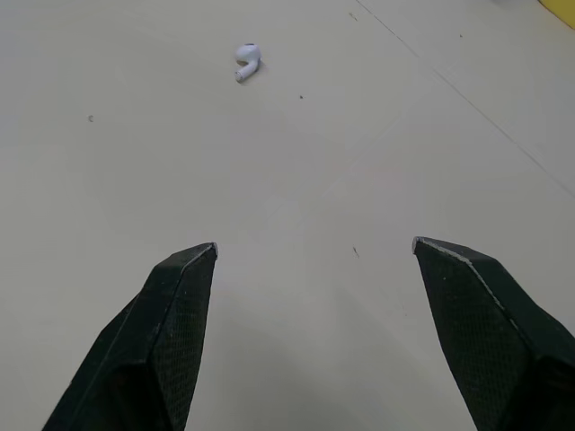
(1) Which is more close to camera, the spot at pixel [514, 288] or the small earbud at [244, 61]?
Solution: The spot at pixel [514, 288].
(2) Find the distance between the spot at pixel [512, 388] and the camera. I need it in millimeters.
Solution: Approx. 61 mm.
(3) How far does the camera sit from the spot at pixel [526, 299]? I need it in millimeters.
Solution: Approx. 65 mm.
